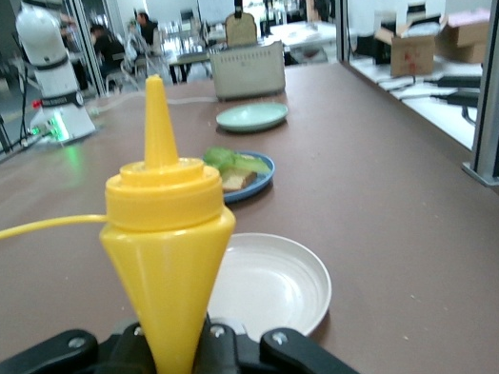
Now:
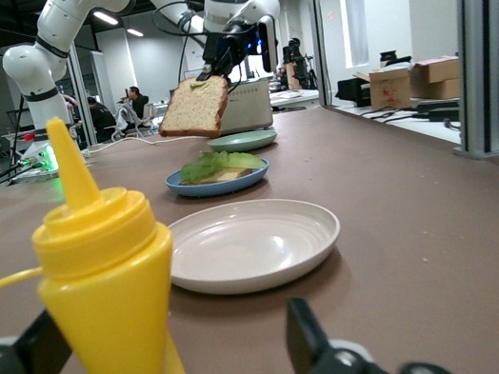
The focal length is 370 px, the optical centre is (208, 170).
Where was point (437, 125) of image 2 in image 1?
[454, 111]
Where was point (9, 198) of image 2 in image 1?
[23, 178]
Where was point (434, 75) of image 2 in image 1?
[463, 37]
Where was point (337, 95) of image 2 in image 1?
[356, 51]
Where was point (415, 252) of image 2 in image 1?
[398, 325]
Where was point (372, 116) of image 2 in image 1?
[389, 87]
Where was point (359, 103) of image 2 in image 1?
[378, 60]
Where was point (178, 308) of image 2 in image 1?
hidden
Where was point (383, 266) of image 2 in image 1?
[366, 341]
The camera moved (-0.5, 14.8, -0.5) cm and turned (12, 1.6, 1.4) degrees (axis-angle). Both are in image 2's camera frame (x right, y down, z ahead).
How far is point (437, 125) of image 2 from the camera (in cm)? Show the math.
In image 1: (454, 111)
Lens distortion: small
Without the rotation = (454, 111) rotated by (-12, -1.6, -1.4) degrees = (436, 184)
Parallax in y = 184 - 125 = 59 px
Pixels from centre = 184 - 170 = 14 px
Depth = (focal length * move down - pixels from centre * move ahead) / parallax = (370 * 14.8 - 14 * (-0.5)) / 59 = (5476 - (-7)) / 59 = 5483 / 59 = 92.9 cm
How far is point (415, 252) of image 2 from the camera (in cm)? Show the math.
In image 1: (398, 325)
Lens distortion: small
Without the rotation = (398, 325) rotated by (-12, -1.6, -1.4) degrees = (412, 418)
Parallax in y = 418 - 252 = 166 px
Pixels from centre = 418 - 170 = 248 px
Depth = (focal length * move down - pixels from centre * move ahead) / parallax = (370 * 14.8 - 248 * (-0.5)) / 166 = (5476 - (-124)) / 166 = 5600 / 166 = 33.7 cm
